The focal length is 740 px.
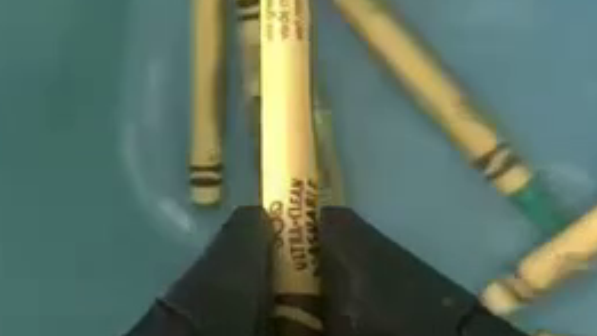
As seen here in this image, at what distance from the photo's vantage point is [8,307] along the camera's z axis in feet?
0.543

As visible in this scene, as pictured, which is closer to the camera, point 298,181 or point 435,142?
point 298,181

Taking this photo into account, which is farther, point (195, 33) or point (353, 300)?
point (195, 33)

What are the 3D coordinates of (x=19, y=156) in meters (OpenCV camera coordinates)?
(-0.069, -0.003, 0.177)

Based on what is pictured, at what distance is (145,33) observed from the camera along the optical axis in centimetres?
20.4

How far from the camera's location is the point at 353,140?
0.649ft

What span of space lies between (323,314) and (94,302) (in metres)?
0.103

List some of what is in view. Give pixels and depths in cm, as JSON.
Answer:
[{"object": "yellow-green crayon", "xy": [282, 129], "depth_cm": 10.5}]

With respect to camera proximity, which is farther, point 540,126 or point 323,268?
point 540,126

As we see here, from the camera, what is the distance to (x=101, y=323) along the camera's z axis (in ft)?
0.587

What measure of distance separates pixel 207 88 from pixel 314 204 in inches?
4.09

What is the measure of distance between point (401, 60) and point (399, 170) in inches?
1.15

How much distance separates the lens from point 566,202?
0.609 ft

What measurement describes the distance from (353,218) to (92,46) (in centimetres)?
11.4

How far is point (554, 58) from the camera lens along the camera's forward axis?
0.178 metres

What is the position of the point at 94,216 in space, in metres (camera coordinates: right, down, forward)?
(-0.055, 0.013, 0.196)

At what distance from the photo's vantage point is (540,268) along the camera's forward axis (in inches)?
7.23

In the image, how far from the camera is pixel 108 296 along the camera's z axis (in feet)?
0.609
